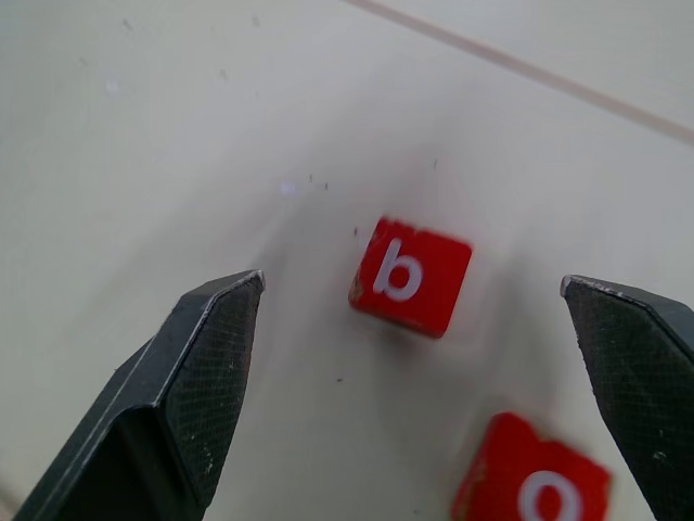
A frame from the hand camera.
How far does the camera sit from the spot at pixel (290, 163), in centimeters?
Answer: 14.0 cm.
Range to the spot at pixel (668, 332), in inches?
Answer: Roughly 2.7 in.
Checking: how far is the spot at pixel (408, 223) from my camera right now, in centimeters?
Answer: I'd estimate 12.8 cm.
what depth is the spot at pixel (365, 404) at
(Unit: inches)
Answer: It's roughly 4.3 in from the lens.
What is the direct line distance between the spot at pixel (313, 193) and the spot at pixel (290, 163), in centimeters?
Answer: Roughly 1.5 cm.
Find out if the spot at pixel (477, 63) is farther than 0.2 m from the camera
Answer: no
